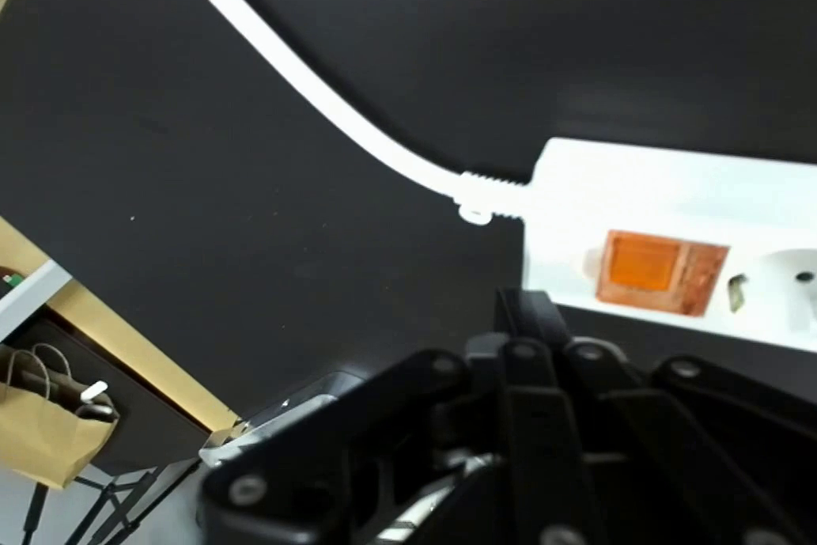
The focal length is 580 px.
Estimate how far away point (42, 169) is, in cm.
33.1
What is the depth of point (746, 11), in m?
0.17
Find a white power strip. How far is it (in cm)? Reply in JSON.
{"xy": [816, 223], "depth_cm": 16.9}
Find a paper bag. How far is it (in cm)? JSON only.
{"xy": [28, 435], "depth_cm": 116.1}
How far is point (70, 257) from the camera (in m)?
0.38
